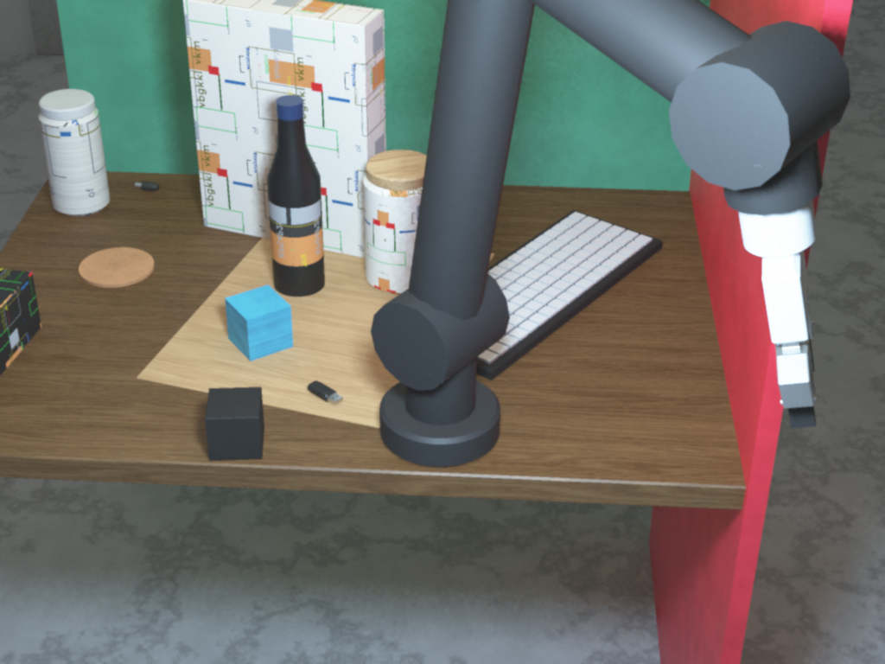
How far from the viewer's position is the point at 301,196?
157.7 cm

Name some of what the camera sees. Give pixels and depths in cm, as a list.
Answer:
- coaster (116, 267): 169.1 cm
- plug (324, 392): 146.9 cm

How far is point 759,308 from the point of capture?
4.353ft

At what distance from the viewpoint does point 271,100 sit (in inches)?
65.09

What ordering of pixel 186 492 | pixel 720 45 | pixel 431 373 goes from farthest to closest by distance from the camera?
pixel 186 492 → pixel 431 373 → pixel 720 45

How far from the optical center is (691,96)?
98.1cm

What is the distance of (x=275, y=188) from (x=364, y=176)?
10.6cm

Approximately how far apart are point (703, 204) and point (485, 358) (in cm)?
40.3

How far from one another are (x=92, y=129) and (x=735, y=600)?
37.31 inches

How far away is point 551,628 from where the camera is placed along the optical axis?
2061 millimetres

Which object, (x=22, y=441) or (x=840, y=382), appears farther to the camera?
(x=840, y=382)

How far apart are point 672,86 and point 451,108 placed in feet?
0.762

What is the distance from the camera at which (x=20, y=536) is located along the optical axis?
7.281ft

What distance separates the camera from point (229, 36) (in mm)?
1629

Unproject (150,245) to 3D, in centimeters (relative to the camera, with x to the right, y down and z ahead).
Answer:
(-35.7, -10.6, 174.5)

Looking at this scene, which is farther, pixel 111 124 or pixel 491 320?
pixel 111 124

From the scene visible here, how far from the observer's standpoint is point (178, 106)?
201.1 cm

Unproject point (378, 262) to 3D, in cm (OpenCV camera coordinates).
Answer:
(-7.4, -8.0, 163.1)
